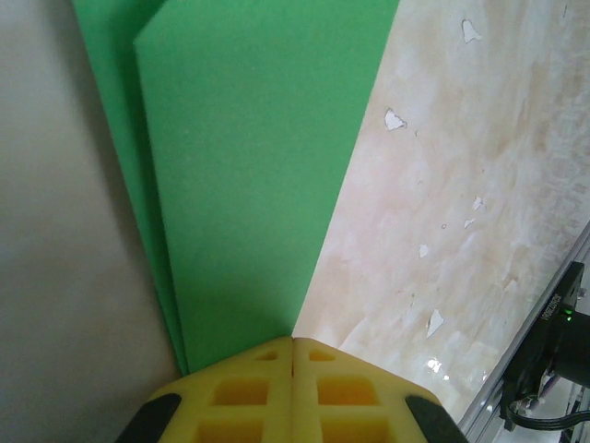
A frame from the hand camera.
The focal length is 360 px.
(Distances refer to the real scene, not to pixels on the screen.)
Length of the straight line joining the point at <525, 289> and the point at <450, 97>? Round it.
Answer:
20 centimetres.
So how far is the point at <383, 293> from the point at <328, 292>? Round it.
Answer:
3 centimetres.
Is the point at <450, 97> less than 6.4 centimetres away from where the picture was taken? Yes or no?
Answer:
No.
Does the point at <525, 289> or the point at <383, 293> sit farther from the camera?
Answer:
The point at <525, 289>.
